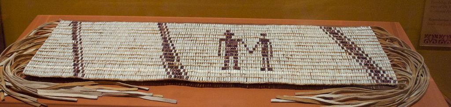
How long is the white beaded panel at (213,53) from one end to the other?
[1] 312 mm
[2] 650 mm
-> [2] 650 mm
